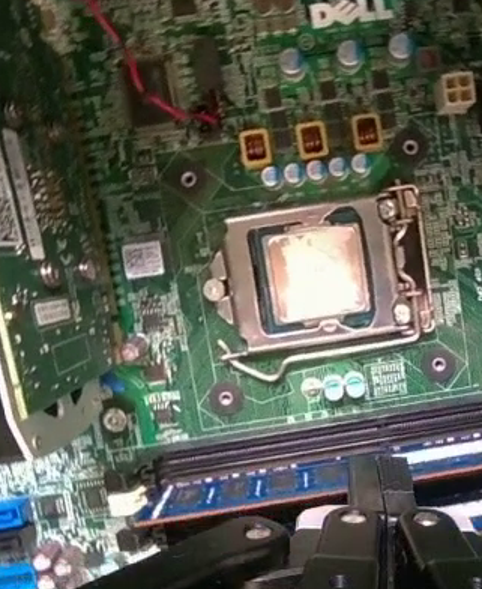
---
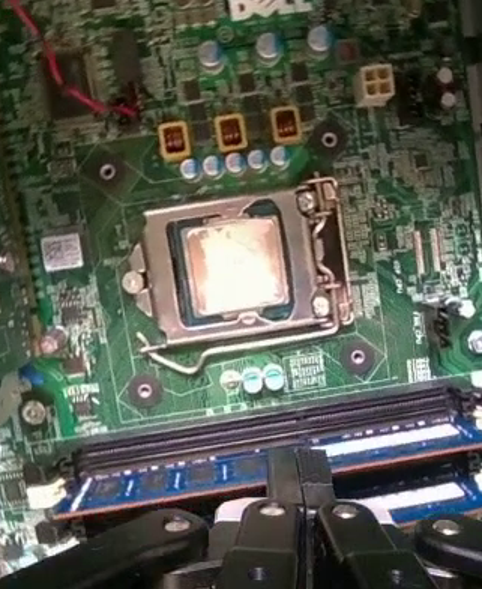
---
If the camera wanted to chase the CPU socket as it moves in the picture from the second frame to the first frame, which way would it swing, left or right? right
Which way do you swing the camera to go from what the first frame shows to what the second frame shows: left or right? right
